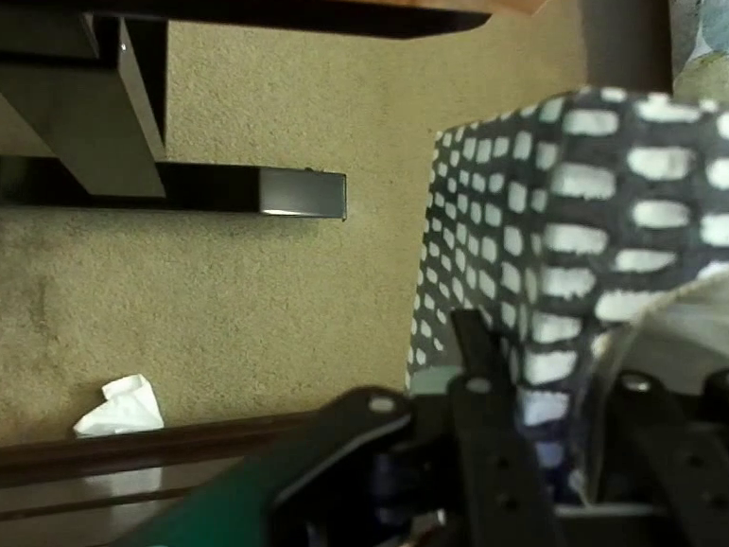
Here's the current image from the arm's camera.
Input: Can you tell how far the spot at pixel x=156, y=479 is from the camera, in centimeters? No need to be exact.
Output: I'd say 78 cm.
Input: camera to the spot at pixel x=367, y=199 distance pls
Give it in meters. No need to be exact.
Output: 1.18 m, roughly.
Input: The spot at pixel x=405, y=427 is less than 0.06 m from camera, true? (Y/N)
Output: N.
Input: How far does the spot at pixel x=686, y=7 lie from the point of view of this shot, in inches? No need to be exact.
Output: 45 in, roughly.
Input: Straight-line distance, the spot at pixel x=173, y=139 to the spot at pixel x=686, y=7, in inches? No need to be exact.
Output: My estimate is 34 in.
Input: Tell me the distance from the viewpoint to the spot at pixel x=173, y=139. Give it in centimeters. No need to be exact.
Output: It's about 113 cm away.
